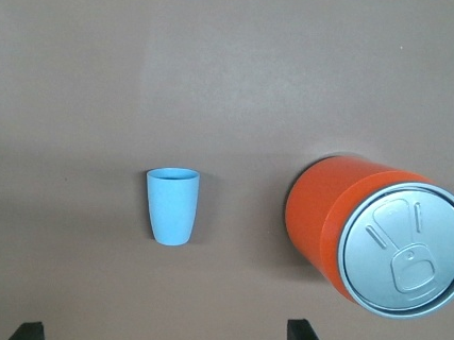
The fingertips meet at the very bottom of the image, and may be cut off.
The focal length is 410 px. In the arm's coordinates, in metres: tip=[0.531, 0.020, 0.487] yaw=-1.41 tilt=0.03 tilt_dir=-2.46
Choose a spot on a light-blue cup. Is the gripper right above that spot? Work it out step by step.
Light-blue cup: pixel (171, 186)
Going straight down, the gripper lands at: (178, 169)
Gap right in the picture ~ -0.010 m
Gap up in the picture ~ -0.016 m
Picture right, in the arm's axes = (cos(yaw), sin(yaw)) = (cos(-1.41), sin(-1.41)) = (0.160, -0.987)
Picture up, in the arm's axes = (-sin(yaw), cos(yaw)) = (0.987, 0.160)
Move = gap right * picture right + gap up * picture up = -0.010 * (0.160, -0.987) + (-0.016) * (0.987, 0.160) = (-0.017, 0.007) m
Target = tip + move = (0.531, 0.020) + (-0.017, 0.007) = (0.514, 0.027) m
Distance to move = sqrt((-0.017)**2 + 0.007**2) = 0.018 m
Lined up (within 0.02 m)? 0.018 < 0.02, so yes
